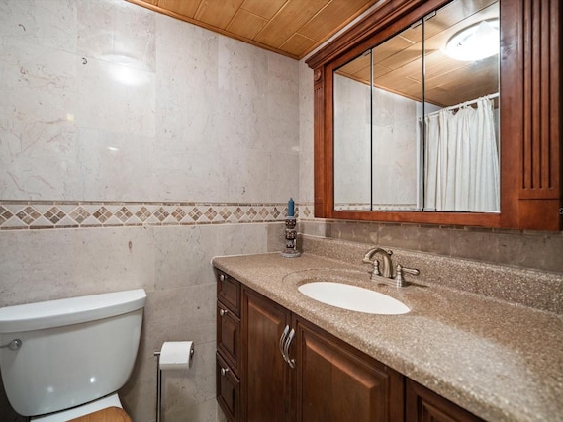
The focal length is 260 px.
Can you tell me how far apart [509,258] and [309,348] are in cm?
71

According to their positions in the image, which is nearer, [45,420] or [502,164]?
[502,164]

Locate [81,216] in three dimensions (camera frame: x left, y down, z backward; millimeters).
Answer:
(900, 27, -1177)

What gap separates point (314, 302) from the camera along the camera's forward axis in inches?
31.7

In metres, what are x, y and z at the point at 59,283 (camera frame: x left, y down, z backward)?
(0.97, 0.32, -1.14)

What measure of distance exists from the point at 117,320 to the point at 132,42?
1298 millimetres

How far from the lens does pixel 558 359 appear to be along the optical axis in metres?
0.50

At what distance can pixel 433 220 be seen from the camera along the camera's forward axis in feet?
3.20

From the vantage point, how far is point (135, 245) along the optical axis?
1.29 m

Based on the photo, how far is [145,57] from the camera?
1.31m

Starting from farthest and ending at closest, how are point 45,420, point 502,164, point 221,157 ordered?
point 221,157
point 45,420
point 502,164

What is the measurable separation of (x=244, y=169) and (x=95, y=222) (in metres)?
0.81

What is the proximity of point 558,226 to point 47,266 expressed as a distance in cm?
178

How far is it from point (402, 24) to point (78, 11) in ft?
4.64

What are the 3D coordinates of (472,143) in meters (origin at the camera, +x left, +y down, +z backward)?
(-0.66, -0.23, -0.91)

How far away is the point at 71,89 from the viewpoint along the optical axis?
116cm

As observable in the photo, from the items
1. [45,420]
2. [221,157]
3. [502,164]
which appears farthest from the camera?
[221,157]

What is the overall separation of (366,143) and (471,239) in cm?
64

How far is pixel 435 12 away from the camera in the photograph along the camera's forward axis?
0.99 metres

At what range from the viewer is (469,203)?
904 millimetres

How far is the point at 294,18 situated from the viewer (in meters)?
1.38

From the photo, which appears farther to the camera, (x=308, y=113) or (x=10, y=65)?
(x=308, y=113)
